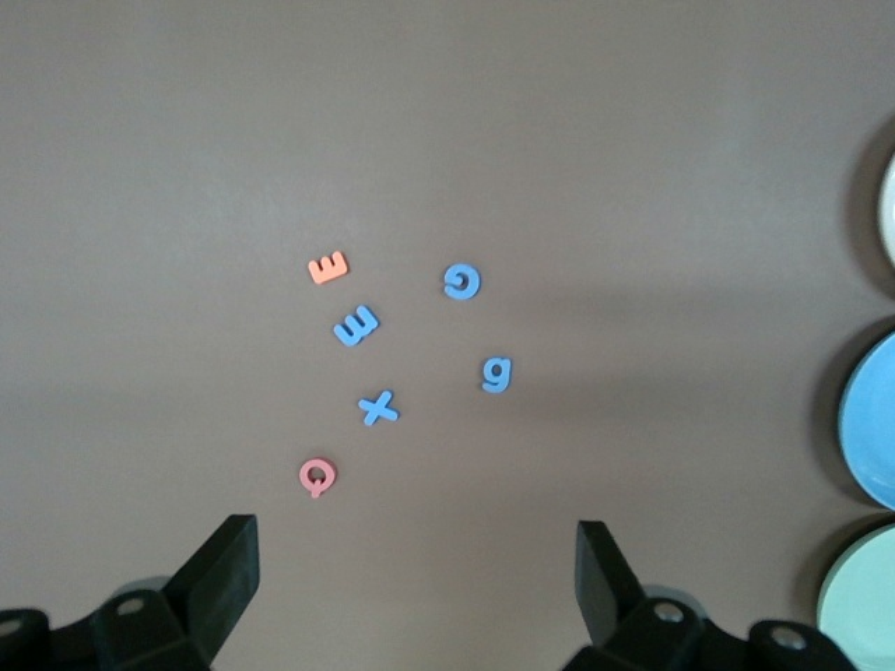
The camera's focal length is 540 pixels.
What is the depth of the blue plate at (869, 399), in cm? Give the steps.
Actual size ≈ 13.1 cm
Edge pixels: (867, 354), (867, 492)
Size in pixels = 492 − 354 = 138 px
Distance = focal length × actual size ÷ size in pixels = 540 × 13.1 ÷ 138 = 51.3 cm
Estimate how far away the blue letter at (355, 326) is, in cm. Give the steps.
Actual size ≈ 3.9 cm
Edge pixels: (339, 340), (372, 313)
Size in pixels = √((372 − 339)² + (340 − 313)²) = 43 px
Distance = focal length × actual size ÷ size in pixels = 540 × 3.9 ÷ 43 = 49.0 cm
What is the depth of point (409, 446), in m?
0.52
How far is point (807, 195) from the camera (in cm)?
48.6
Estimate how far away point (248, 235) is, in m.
0.48
